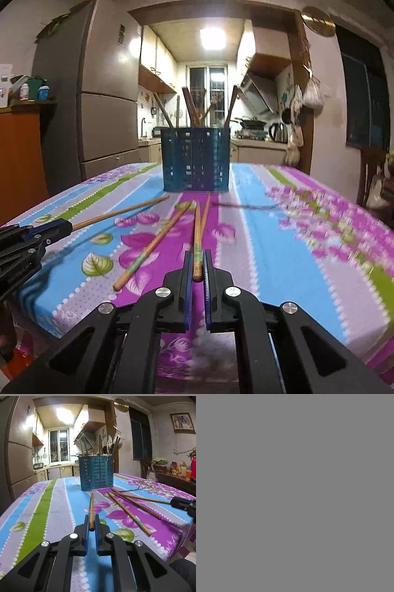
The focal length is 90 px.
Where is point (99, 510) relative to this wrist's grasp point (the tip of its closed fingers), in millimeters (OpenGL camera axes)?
(13, -3, -92)

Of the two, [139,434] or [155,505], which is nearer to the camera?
[155,505]

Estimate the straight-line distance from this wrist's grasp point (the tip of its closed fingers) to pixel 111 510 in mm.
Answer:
98

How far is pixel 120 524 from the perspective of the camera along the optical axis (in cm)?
16.9

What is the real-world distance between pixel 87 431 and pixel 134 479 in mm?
2048

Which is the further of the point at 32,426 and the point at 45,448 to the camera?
the point at 45,448

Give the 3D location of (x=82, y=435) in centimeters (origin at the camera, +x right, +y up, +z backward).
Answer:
(-39.3, 153.4, -203.7)

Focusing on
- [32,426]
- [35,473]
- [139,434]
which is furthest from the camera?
[139,434]

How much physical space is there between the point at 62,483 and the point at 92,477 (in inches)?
9.48

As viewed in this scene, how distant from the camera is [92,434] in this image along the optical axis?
79.64 inches

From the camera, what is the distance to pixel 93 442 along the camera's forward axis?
6.837 feet

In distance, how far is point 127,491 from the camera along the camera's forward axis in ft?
1.138

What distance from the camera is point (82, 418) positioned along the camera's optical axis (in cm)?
159.6

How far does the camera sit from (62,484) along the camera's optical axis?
19.03 inches

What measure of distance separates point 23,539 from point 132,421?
7.415ft

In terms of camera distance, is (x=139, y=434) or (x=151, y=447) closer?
(x=139, y=434)

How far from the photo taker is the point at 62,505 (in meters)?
0.251

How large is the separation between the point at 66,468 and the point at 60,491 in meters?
2.711

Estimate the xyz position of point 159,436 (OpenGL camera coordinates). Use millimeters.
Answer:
(1623, 1472, -1649)

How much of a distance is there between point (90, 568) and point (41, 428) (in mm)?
3170

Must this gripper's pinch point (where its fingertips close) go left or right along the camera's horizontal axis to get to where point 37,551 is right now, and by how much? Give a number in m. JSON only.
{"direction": "left", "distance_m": 0.037}

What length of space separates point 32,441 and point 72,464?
1.465 m

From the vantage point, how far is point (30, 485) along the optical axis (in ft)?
2.633

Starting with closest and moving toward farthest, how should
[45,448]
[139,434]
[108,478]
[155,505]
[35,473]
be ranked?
[155,505], [108,478], [35,473], [139,434], [45,448]

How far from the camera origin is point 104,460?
1.163 ft

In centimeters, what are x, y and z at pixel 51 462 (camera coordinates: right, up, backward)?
(-170.7, 118.3, -301.0)

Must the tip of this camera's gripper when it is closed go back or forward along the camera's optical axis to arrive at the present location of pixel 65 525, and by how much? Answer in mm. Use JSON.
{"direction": "forward", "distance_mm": 37}
